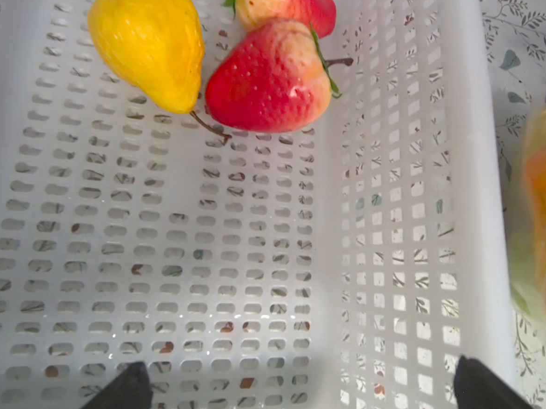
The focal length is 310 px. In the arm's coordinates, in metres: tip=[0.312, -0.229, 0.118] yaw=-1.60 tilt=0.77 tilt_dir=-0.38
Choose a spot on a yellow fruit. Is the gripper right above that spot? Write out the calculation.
Yellow fruit: at (146, 33)
Going straight down, the gripper lands at: (247, 332)
Gap right in the picture ≈ -0.062 m
Gap up in the picture ≈ 0.137 m
Picture right, in the arm's axes = (cos(yaw), sin(yaw)) = (cos(-1.60), sin(-1.60)) = (-0.029, -1.000)
Picture up, in the arm's axes = (-sin(yaw), cos(yaw)) = (1.000, -0.029)
Move = gap right × picture right + gap up × picture up = -0.062 × (-0.029, -1.000) + 0.137 × (1.000, -0.029) = (0.139, 0.058) m
Goal = tip + move = (0.312, -0.229) + (0.139, 0.058) = (0.451, -0.171) m
Distance to move = √(0.139² + 0.058²) = 0.151 m
Lined up (within 0.02 m)? 0.151 ≥ 0.02, so no
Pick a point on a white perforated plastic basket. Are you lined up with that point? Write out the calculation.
White perforated plastic basket: at (72, 240)
Going straight down, the gripper lands at: (247, 332)
Gap right in the picture ≈ -0.095 m
Gap up in the picture ≈ 0.048 m
Picture right, in the arm's axes = (cos(yaw), sin(yaw)) = (cos(-1.60), sin(-1.60)) = (-0.029, -1.000)
Picture up, in the arm's axes = (-sin(yaw), cos(yaw)) = (1.000, -0.029)
Move = gap right × picture right + gap up × picture up = -0.095 × (-0.029, -1.000) + 0.048 × (1.000, -0.029) = (0.051, 0.094) m
Goal = tip + move = (0.312, -0.229) + (0.051, 0.094) = (0.363, -0.135) m
Distance to move = √(0.051² + 0.094²) = 0.107 m
Lined up (within 0.02 m)? 0.107 ≥ 0.02, so no
